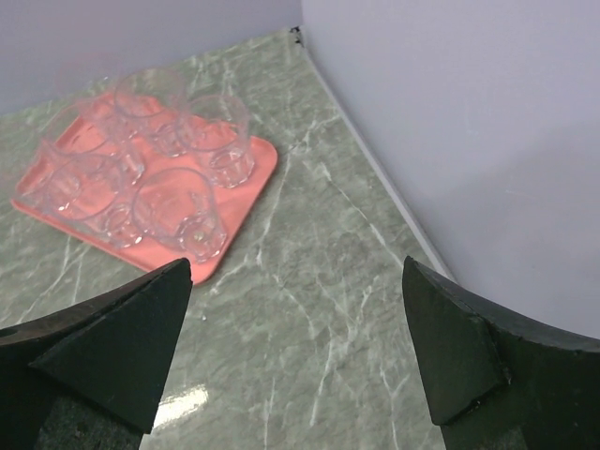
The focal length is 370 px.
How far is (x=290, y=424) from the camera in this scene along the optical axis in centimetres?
35.6

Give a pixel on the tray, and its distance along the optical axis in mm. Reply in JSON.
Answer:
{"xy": [261, 157], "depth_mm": 495}

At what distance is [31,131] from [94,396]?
608mm

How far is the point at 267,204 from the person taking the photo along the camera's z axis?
0.467 meters

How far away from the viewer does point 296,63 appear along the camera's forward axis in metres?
0.581

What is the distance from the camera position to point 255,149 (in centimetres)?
50.3

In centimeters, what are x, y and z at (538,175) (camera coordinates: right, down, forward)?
(17.5, -3.6, 27.6)

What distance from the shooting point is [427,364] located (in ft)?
0.381

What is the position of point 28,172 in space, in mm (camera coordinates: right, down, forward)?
(-384, -69, 502)

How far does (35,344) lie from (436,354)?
9.9 cm

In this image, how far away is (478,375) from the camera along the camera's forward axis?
8.1cm

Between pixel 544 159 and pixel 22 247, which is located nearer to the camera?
pixel 544 159

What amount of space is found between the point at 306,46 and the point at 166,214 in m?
0.384

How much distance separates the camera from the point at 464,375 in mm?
89

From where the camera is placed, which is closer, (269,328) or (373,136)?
(269,328)

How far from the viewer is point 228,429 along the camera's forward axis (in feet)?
1.169

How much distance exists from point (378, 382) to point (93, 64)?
1.953 ft

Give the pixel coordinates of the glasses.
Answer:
(179, 212)

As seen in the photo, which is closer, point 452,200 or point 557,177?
point 557,177
